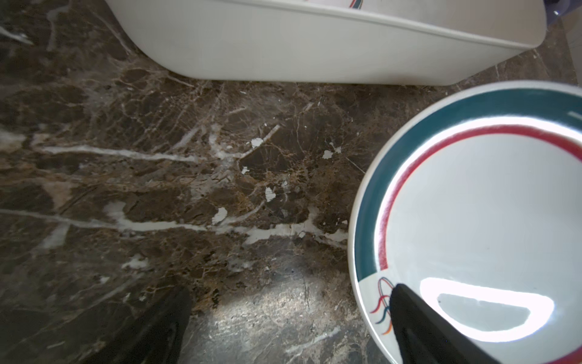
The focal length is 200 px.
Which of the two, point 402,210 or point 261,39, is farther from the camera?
point 402,210

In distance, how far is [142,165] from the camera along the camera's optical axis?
0.431ft

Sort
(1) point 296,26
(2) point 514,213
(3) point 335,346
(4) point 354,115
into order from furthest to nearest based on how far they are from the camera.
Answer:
(4) point 354,115 > (3) point 335,346 > (2) point 514,213 > (1) point 296,26

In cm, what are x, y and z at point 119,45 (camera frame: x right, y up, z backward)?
(-11.2, 8.4, -13.5)

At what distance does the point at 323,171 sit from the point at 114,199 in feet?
0.485

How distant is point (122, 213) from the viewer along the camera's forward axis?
0.410 feet

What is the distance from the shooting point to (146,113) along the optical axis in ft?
0.445

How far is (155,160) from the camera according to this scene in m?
0.134

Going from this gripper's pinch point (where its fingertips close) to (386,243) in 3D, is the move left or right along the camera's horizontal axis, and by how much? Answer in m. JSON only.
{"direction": "right", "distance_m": 0.064}

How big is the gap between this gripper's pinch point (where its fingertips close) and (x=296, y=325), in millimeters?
78

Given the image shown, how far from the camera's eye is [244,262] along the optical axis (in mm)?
146

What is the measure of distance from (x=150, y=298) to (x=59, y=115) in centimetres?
11.4

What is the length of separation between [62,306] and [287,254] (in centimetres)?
13.1

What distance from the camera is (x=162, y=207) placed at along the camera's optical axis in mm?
133

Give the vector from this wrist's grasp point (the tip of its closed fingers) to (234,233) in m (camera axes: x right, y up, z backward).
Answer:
(-0.038, 0.016, -0.052)

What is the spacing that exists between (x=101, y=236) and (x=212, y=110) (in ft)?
0.330

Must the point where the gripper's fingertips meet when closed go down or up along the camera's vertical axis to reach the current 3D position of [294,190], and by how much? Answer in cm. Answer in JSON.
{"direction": "up", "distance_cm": 4.4}

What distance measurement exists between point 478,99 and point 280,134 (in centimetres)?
12.7

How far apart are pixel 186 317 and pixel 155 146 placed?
99 mm

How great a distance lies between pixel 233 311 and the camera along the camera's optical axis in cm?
14.0

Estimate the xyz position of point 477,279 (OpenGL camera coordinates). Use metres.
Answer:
(0.123, -0.060, -0.133)

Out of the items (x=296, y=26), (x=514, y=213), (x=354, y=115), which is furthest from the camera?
(x=354, y=115)

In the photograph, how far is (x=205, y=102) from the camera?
15.0 cm

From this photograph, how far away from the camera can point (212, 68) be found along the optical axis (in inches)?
5.06

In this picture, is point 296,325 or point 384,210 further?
point 296,325

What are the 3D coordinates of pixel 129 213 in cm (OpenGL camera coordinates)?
(-9.8, -1.8, -12.6)

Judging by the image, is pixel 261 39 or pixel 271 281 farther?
pixel 271 281
